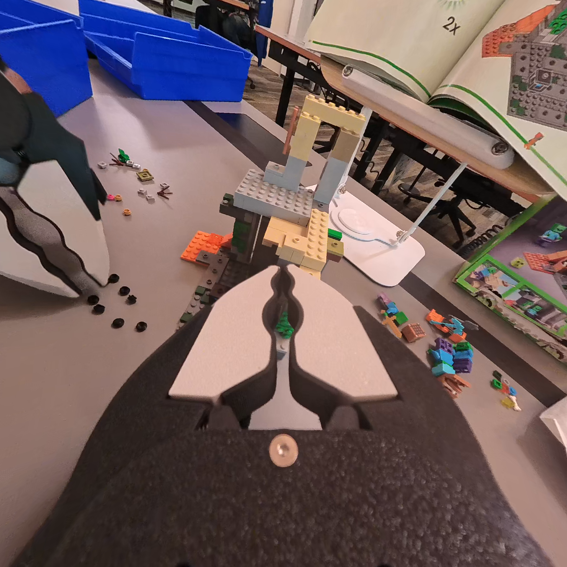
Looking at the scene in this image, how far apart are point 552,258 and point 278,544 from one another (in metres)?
0.418

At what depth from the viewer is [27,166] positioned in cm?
14.3

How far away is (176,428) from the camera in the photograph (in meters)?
0.057

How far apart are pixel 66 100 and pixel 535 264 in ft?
2.337

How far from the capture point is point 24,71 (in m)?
0.291

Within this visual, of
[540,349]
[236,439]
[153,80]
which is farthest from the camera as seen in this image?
[153,80]

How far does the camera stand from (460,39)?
227 mm

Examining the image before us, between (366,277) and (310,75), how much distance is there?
2.010 m

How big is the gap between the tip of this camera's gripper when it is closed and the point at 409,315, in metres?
0.225

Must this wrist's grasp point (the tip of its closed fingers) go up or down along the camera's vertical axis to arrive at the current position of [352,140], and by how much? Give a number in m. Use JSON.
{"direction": "up", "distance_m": 0.100}

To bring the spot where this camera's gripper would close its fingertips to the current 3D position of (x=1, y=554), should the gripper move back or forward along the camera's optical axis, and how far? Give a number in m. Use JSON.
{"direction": "back", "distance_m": 0.030}

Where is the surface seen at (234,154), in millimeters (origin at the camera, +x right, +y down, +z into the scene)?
(-92, -242, 445)

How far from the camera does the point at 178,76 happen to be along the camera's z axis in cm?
49.9

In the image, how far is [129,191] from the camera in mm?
303

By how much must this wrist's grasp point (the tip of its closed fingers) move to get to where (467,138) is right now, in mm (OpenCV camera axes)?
(177, -131, 85)

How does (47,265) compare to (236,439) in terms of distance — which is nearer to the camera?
(236,439)

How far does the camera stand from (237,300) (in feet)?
0.325

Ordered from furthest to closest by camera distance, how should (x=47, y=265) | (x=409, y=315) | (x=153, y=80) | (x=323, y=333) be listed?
(x=153, y=80) > (x=409, y=315) > (x=47, y=265) > (x=323, y=333)

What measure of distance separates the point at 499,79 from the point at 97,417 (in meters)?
0.396

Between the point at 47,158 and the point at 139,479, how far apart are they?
7.38 inches

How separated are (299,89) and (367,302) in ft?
17.209

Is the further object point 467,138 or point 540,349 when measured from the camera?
point 540,349

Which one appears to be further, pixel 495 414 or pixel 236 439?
pixel 495 414

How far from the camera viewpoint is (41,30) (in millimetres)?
299

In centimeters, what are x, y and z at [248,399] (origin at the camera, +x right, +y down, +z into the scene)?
(-1.0, 3.4, 6.9)

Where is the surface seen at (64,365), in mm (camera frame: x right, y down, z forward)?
(-155, 58, 169)

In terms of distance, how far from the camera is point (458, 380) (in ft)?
0.726
